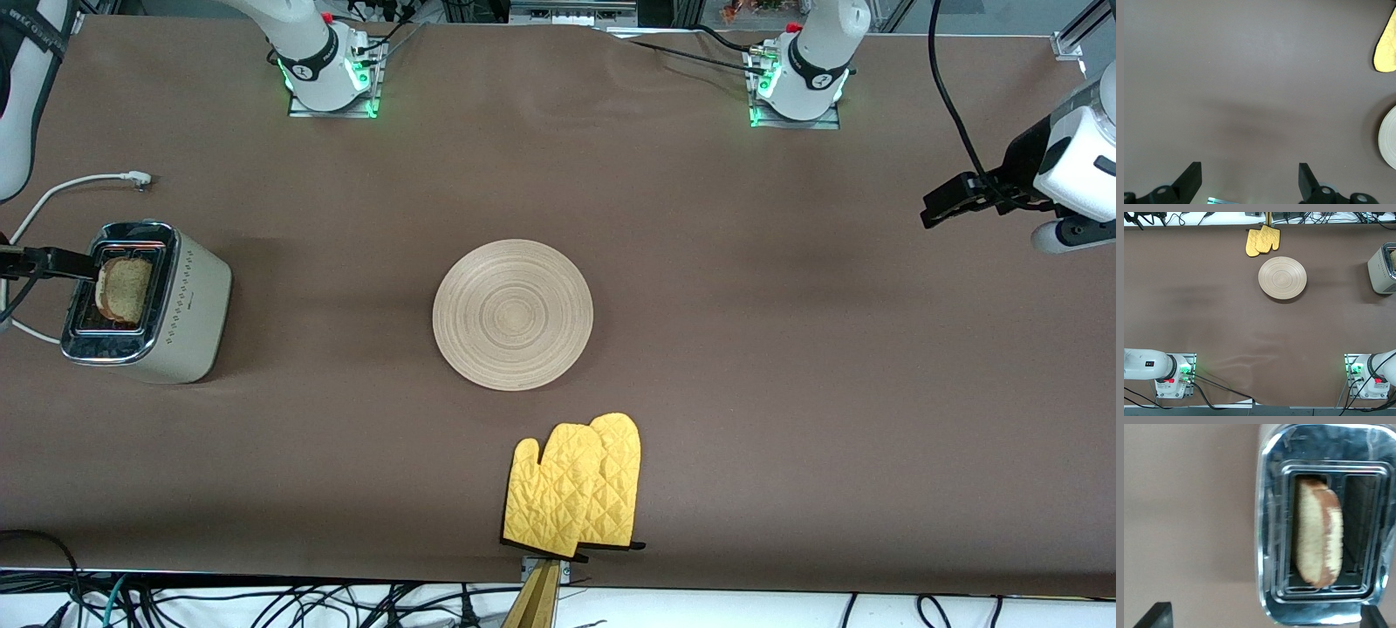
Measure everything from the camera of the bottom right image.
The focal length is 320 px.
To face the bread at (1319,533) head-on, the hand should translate 4.0 centimeters to the right and 0.6 centimeters up.
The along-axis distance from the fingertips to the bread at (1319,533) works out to 14.3 centimeters.
